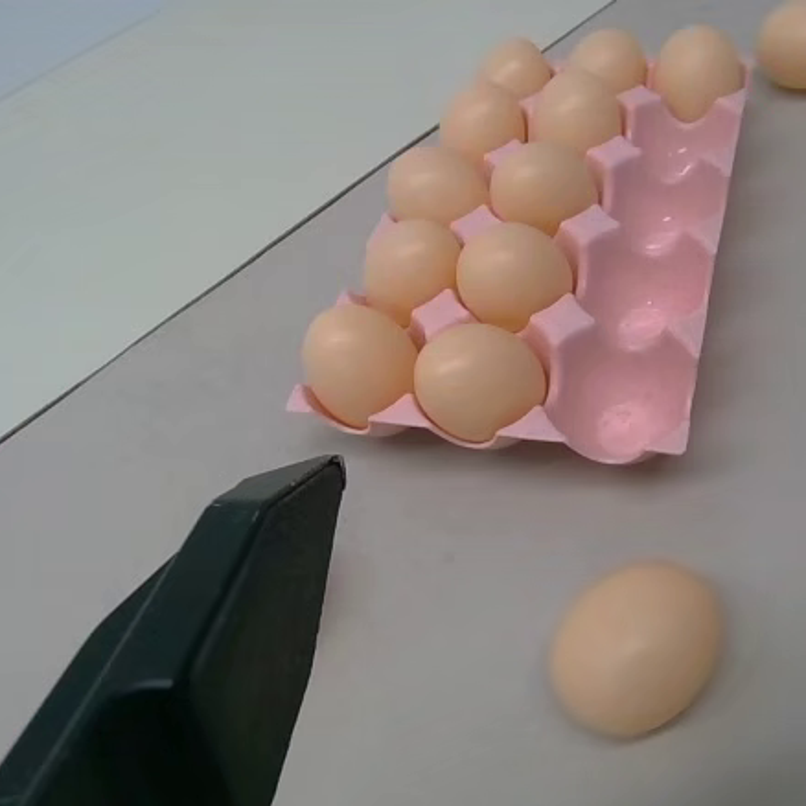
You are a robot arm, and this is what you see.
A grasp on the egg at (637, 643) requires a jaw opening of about 3.6 centimetres.
